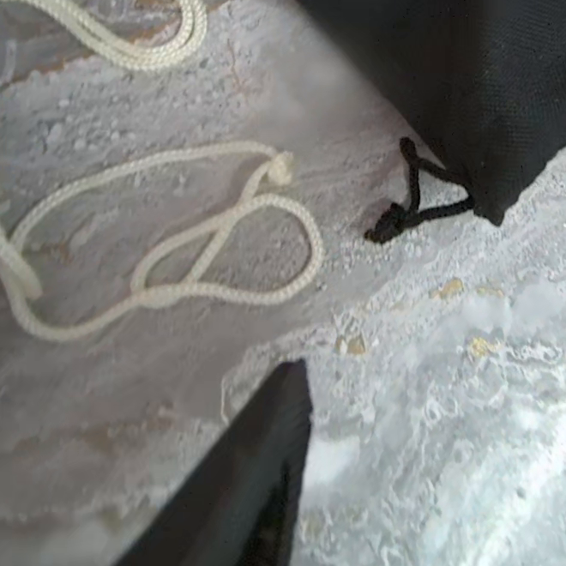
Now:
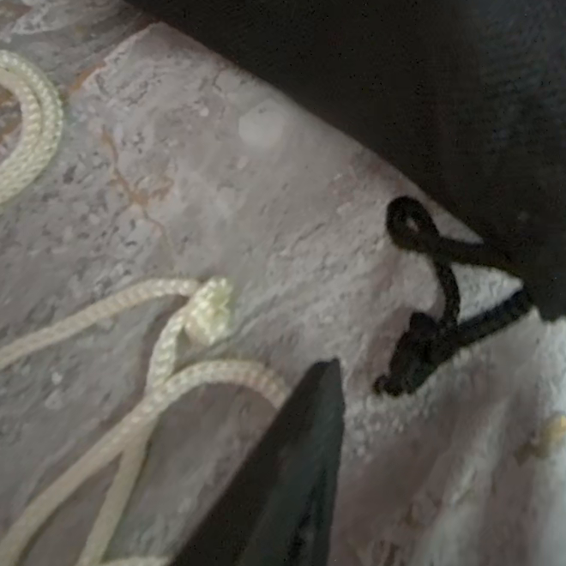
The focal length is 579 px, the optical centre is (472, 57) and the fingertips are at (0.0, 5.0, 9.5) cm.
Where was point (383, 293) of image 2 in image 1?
[376, 187]
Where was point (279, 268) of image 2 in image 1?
[319, 156]
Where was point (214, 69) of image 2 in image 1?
[303, 24]
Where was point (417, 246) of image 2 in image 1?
[417, 163]
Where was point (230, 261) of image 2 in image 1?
[291, 142]
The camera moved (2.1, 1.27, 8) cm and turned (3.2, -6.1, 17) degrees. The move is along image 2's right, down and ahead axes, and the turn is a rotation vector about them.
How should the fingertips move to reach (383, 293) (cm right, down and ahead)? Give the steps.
In image 1: (376, 187)
Lens distortion: small
With the camera's turn undone = (376, 187) rotated by (-3.2, 6.1, -17) degrees = (484, 233)
Shift in x = 484 - 383 = 101 px
Pixels from centre = 484 - 472 = 12 px
Depth = (focal length · move right - pixels from centre · move ahead) / shift = (579 · 2.1 - 12 · 8) / 101 = (1215.9 - 96) / 101 = 1119.9 / 101 = 11.1 cm
Right of the camera ≈ -1.7 cm
Down from the camera ≈ 4.3 cm
Offset = (right, down, depth) - fingertips = (-1.7, 4.3, 11.1) - (0.0, 5.0, 9.5) = (-1.7, -0.7, 1.6) cm
Between the fingers? no
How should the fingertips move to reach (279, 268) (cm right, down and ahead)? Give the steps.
In image 1: (319, 156)
Lens distortion: small
With the camera's turn undone = (319, 156) rotated by (-3.2, 6.1, -17) degrees = (421, 218)
Shift in x = 421 - 279 = 142 px
Pixels from centre = 421 - 472 = -51 px
Depth = (focal length · move right - pixels from centre · move ahead) / shift = (579 · 2.1 - (-51) · 8) / 142 = (1215.9 - (-408)) / 142 = 1623.9 / 142 = 11.4 cm
Right of the camera ≈ -3.8 cm
Down from the camera ≈ 3.9 cm
Offset = (right, down, depth) - fingertips = (-3.8, 3.9, 11.4) - (0.0, 5.0, 9.5) = (-3.8, -1.1, 1.9) cm
Between the fingers? no
